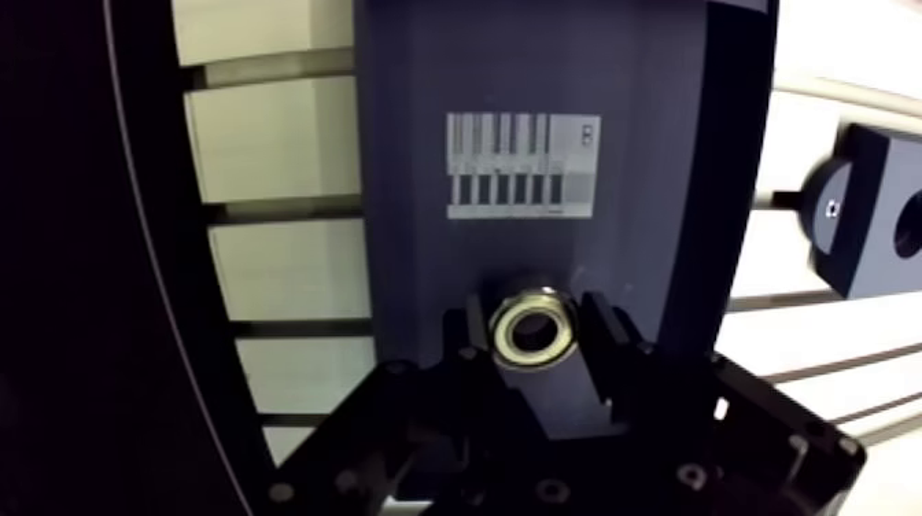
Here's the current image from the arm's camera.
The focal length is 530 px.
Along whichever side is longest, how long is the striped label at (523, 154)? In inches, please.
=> 1.9 in
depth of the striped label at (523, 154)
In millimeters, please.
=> 166 mm
